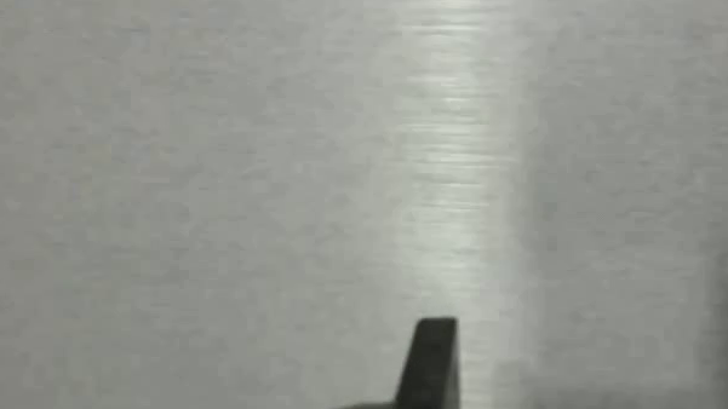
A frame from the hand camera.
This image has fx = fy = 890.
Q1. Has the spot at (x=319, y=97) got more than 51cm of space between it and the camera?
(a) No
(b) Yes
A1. a

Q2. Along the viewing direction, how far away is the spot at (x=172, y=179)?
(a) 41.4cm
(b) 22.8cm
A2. b

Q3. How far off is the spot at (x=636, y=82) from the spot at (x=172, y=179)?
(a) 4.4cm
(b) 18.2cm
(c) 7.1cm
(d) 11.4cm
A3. d

